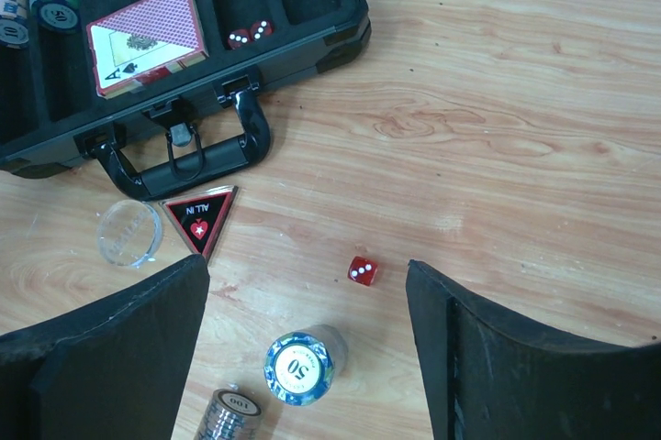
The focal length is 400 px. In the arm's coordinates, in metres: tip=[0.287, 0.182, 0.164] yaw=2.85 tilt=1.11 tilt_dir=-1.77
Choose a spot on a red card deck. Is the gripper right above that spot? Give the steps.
Red card deck: at (148, 45)
Where the gripper would land: (355, 286)
Gap right in the image: about -0.144 m
Gap up in the image: about 0.179 m
Image right, in the arm's axes = (cos(yaw), sin(yaw)) = (cos(2.85), sin(2.85)) = (-0.958, 0.287)
Image up, in the arm's axes = (-sin(yaw), cos(yaw)) = (-0.287, -0.958)
Move = gap right * image right + gap up * image up = -0.144 * (-0.958, 0.287) + 0.179 * (-0.287, -0.958) = (0.087, -0.213) m
New position = tip + move = (0.287, 0.182) + (0.087, -0.213) = (0.374, -0.031) m
Length of the move = sqrt(0.087^2 + (-0.213)^2) = 0.230 m
Lined up (within 0.02 m)? 0.230 >= 0.02, so no
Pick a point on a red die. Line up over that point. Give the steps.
Red die: at (364, 268)
Where the gripper would land: (355, 286)
Gap right in the image: about 0.008 m
Gap up in the image: about 0.012 m
Image right, in the arm's axes = (cos(yaw), sin(yaw)) = (cos(2.85), sin(2.85)) = (-0.958, 0.287)
Image up, in the arm's axes = (-sin(yaw), cos(yaw)) = (-0.287, -0.958)
Move = gap right * image right + gap up * image up = 0.008 * (-0.958, 0.287) + 0.012 * (-0.287, -0.958) = (-0.011, -0.009) m
New position = tip + move = (0.287, 0.182) + (-0.011, -0.009) = (0.276, 0.173) m
Length of the move = sqrt((-0.011)^2 + (-0.009)^2) = 0.014 m
Lined up before the move (within 0.02 m)? 0.014 < 0.02, so yes
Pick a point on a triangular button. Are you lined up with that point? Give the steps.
Triangular button: at (196, 213)
Where the gripper would land: (355, 286)
Gap right in the image: about -0.127 m
Gap up in the image: about 0.061 m
Image right, in the arm's axes = (cos(yaw), sin(yaw)) = (cos(2.85), sin(2.85)) = (-0.958, 0.287)
Image up, in the arm's axes = (-sin(yaw), cos(yaw)) = (-0.287, -0.958)
Move = gap right * image right + gap up * image up = -0.127 * (-0.958, 0.287) + 0.061 * (-0.287, -0.958) = (0.104, -0.095) m
New position = tip + move = (0.287, 0.182) + (0.104, -0.095) = (0.391, 0.087) m
Length of the move = sqrt(0.104^2 + (-0.095)^2) = 0.141 m
Lined up (within 0.02 m)? 0.141 >= 0.02, so no
